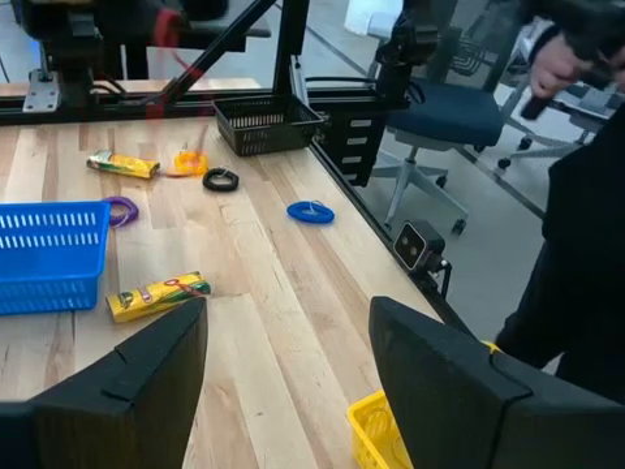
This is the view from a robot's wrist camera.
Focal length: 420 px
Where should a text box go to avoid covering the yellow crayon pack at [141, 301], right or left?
right

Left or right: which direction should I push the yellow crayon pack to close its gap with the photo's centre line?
right

